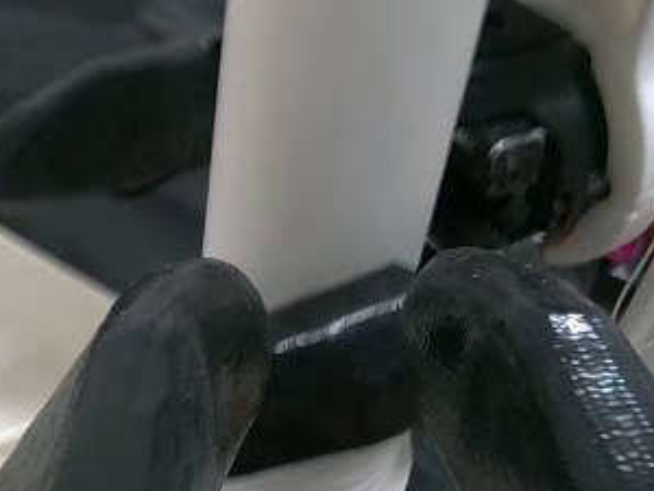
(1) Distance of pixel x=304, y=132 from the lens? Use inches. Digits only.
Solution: 4.9
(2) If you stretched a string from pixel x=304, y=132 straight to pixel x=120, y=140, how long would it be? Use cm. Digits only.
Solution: 5.4
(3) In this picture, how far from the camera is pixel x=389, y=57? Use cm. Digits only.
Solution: 12.2
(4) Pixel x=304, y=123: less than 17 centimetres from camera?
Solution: Yes.
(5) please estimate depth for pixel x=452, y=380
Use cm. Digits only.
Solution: 8.7
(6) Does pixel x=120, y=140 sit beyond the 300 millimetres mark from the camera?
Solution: No.
